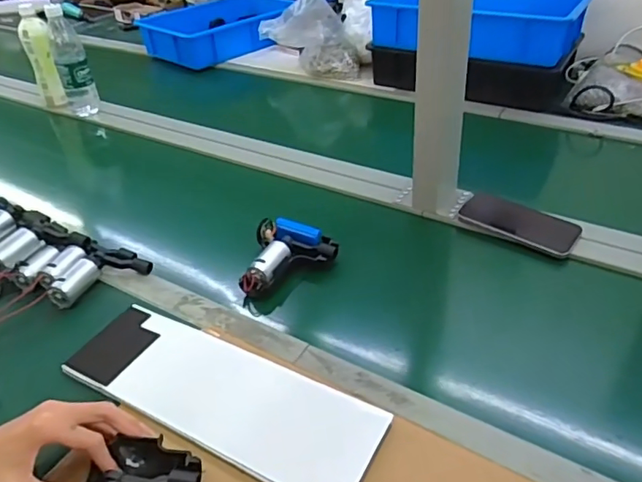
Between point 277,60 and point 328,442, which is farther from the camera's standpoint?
point 277,60

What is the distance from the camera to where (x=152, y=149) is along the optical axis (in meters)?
1.171

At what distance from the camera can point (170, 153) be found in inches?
45.63

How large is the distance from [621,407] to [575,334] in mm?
276

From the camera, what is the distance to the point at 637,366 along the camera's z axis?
4.067ft

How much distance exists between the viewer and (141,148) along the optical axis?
3.868 feet

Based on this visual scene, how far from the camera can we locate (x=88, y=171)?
1.308m

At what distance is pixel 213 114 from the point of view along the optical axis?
1.514 meters

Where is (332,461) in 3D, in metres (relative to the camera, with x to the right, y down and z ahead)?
(0.011, 0.195, 0.483)

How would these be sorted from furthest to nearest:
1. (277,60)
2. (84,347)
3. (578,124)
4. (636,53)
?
(277,60) → (636,53) → (578,124) → (84,347)

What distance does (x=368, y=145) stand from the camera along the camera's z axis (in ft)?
4.441

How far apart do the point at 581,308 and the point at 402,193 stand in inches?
23.08

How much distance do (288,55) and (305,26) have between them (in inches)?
7.86

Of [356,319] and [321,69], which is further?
[321,69]

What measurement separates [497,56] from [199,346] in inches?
32.47

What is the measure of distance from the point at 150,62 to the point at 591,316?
132.3 cm

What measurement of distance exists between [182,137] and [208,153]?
8.1 cm

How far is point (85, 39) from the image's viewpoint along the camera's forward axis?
4.960 feet

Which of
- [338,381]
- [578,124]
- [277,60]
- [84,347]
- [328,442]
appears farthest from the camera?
[277,60]

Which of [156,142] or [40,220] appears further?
[156,142]

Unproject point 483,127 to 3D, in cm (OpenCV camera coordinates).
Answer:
(39.2, -27.5, 128.4)

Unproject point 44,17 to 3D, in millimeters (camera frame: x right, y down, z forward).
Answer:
(-575, -465, 1107)

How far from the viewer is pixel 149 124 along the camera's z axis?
115.6 centimetres
